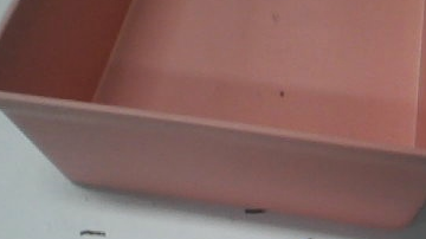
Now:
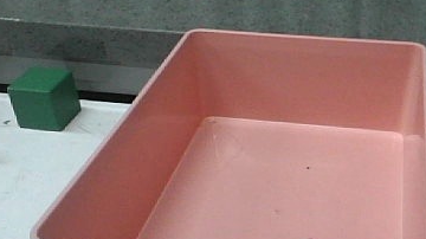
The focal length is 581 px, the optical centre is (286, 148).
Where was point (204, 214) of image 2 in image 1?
[188, 22]
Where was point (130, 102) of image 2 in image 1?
out of view
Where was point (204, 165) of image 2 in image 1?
out of view
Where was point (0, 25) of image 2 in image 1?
out of view
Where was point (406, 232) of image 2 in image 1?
out of view
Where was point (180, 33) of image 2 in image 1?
out of view
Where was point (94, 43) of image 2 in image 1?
out of view
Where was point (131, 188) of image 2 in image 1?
out of view
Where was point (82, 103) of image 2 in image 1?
out of view
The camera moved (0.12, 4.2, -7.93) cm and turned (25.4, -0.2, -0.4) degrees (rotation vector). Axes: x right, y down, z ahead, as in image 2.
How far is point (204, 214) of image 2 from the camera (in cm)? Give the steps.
Same point in image 1: (188, 22)
Lens distortion: small
With the camera's turn undone = (188, 22) rotated by (-25.4, 0.2, 0.4) degrees = (190, 283)
Shift in y = 283 − 214 = 69 px
Pixels from centre = 283 − 148 = 135 px
Depth = (focal length × move down − pixels from centre × move ahead) ÷ shift = (581 × 4.2 − 135 × (-7.93)) ÷ 69 = (2440.2 − (-1070.55)) ÷ 69 = 3510.75 ÷ 69 = 50.9 cm
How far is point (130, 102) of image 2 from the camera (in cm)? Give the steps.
Same point in image 1: out of view, so can't triangulate
Depth ≈ 68.0 cm
